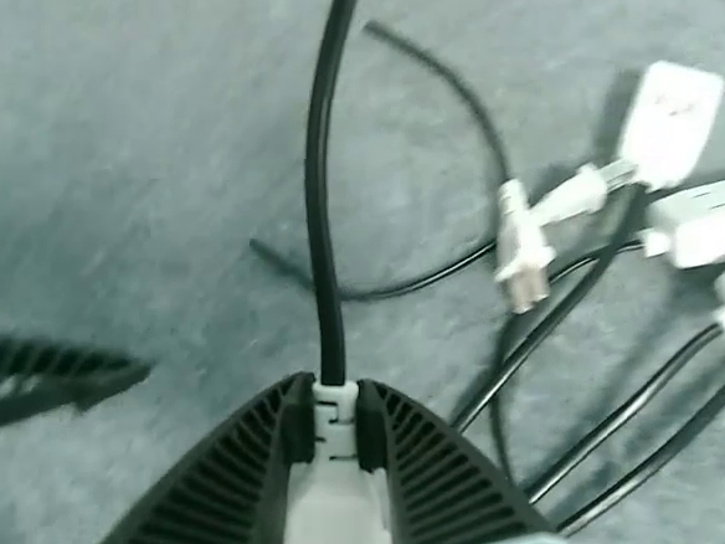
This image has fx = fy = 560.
The spot at pixel 186,481 lies at roughly 8.6cm from the camera.
Of the spot at pixel 212,467 and the spot at pixel 621,103, the one in front from the camera's view is the spot at pixel 212,467.
The range from the camera to the spot at pixel 462,448 is 9.7cm.
The depth of the spot at pixel 58,195 exceeds that of the spot at pixel 29,513 by 5.3cm.
